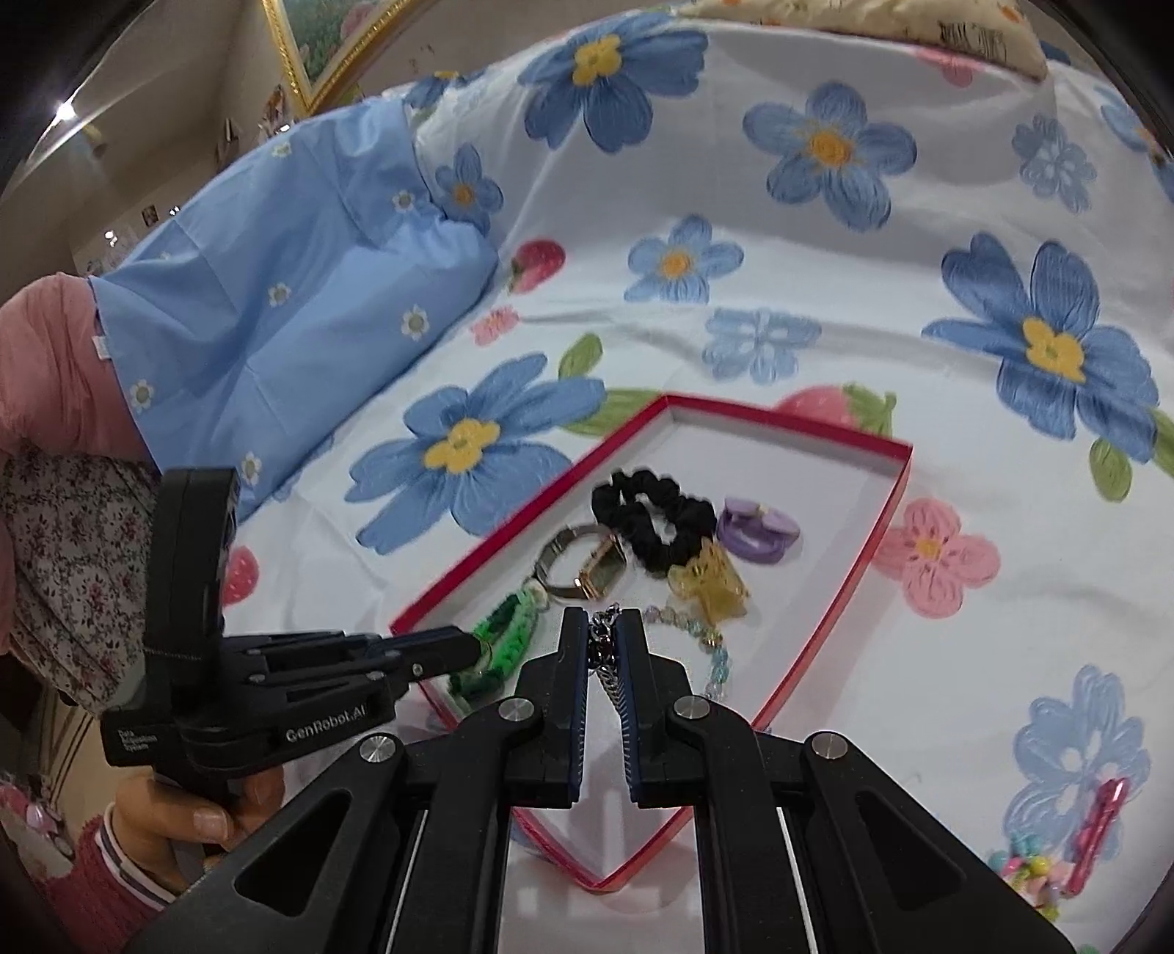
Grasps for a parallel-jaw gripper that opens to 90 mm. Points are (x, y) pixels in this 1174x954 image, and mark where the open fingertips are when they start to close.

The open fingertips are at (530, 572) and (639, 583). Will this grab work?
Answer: Yes

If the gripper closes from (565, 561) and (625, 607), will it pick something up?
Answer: Yes

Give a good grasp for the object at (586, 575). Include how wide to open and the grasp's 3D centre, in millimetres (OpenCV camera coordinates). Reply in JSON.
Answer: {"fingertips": [[579, 550], [628, 599]], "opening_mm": 55, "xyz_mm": [3, 42, 269]}

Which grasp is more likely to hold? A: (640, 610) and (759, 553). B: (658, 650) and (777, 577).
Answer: A

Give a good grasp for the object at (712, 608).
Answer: [[653, 603], [764, 578]]

